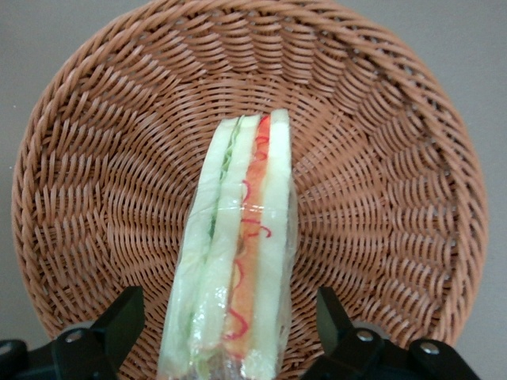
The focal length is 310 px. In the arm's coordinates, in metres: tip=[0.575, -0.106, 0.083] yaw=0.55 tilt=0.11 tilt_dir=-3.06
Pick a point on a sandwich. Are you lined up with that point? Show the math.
Sandwich: at (245, 237)
Where the gripper would land: (232, 292)
Offset right in the image ≈ 0.009 m
Offset up in the image ≈ 0.034 m
Image right, in the arm's axes = (cos(yaw), sin(yaw)) = (cos(0.55), sin(0.55)) = (0.853, 0.523)
Image up, in the arm's axes = (-sin(yaw), cos(yaw)) = (-0.523, 0.853)
Move = offset right × image right + offset up × image up = 0.009 × (0.853, 0.523) + 0.034 × (-0.523, 0.853) = (-0.010, 0.034) m
Goal = tip + move = (0.575, -0.106) + (-0.010, 0.034) = (0.565, -0.072) m
Distance to move = √((-0.010)² + 0.034²) = 0.035 m
Lined up (within 0.02 m)? 0.035 ≥ 0.02, so no
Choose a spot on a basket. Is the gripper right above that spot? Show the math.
Basket: at (96, 159)
Where the gripper would land: (232, 292)
Offset right in the image ≈ -0.112 m
Offset up in the image ≈ 0.071 m
Image right, in the arm's axes = (cos(yaw), sin(yaw)) = (cos(0.55), sin(0.55)) = (0.853, 0.523)
Image up, in the arm's axes = (-sin(yaw), cos(yaw)) = (-0.523, 0.853)
Move = offset right × image right + offset up × image up = -0.112 × (0.853, 0.523) + 0.071 × (-0.523, 0.853) = (-0.133, 0.002) m
Goal = tip + move = (0.575, -0.106) + (-0.133, 0.002) = (0.442, -0.104) m
Distance to move = √((-0.133)² + 0.002²) = 0.133 m
Lined up (within 0.02 m)? 0.133 ≥ 0.02, so no
